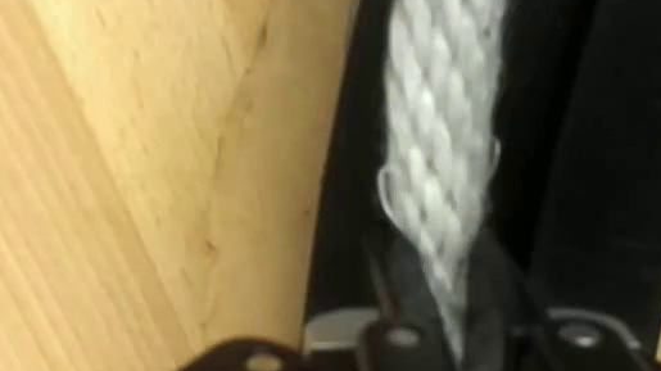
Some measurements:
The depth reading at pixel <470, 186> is 15 cm.
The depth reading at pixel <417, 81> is 15 cm.
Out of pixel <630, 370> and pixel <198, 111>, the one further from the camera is pixel <198, 111>.
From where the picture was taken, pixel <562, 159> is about 16 cm away.
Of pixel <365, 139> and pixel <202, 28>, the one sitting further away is pixel <202, 28>.
